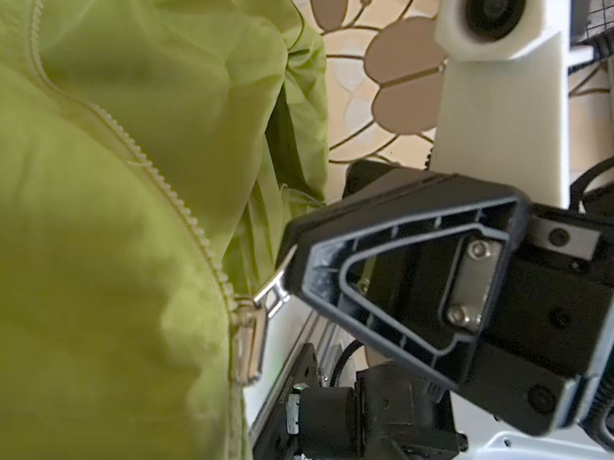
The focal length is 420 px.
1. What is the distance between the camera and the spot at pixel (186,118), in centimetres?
25.7
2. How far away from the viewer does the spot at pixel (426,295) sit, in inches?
5.9
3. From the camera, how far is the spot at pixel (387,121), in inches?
25.7
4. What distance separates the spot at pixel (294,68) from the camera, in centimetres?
35.0
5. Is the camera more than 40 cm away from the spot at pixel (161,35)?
no
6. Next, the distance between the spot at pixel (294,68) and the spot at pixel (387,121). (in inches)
13.1
